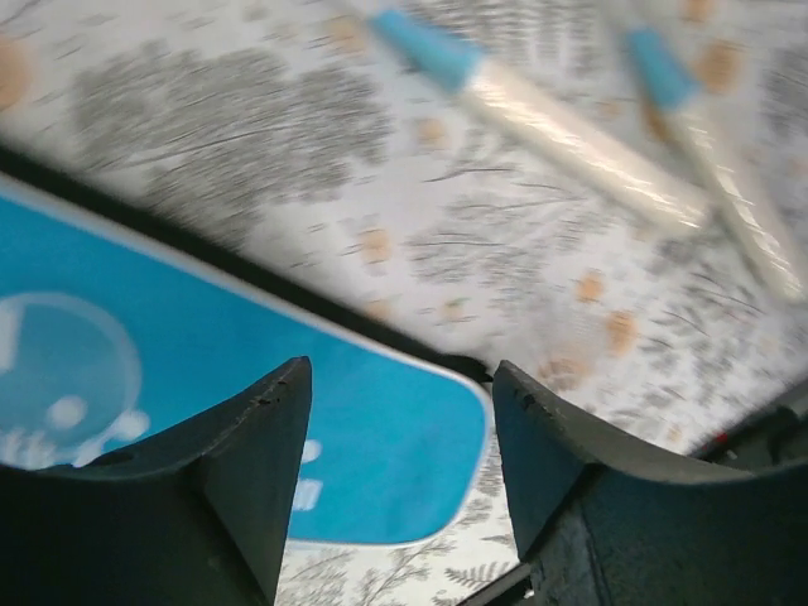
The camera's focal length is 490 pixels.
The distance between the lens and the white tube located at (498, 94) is 229 millimetres.
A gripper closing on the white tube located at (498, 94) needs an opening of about 23 millimetres.
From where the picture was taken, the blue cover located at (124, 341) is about 197 millimetres away.
